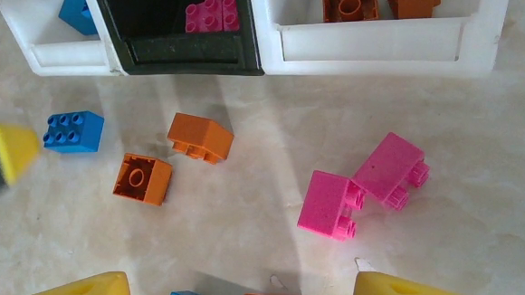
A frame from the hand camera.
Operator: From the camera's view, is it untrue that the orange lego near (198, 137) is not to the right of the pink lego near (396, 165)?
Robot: no
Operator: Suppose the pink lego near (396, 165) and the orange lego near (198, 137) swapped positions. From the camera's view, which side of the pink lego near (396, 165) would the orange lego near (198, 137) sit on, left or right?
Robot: right
